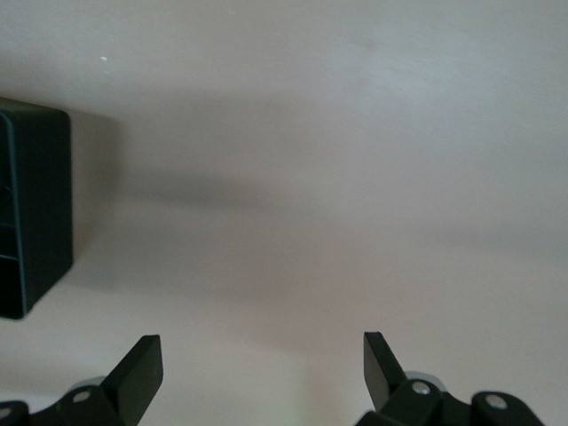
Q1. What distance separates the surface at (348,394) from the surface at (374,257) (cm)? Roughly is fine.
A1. approximately 24 centimeters

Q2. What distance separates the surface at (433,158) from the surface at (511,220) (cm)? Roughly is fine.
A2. approximately 13 centimeters

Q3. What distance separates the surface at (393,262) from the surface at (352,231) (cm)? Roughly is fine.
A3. approximately 7 centimeters

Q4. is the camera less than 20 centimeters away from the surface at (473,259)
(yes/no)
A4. no

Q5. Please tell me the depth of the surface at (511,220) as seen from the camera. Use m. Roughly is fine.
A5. approximately 0.43 meters

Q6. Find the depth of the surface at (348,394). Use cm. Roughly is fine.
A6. approximately 54 centimeters

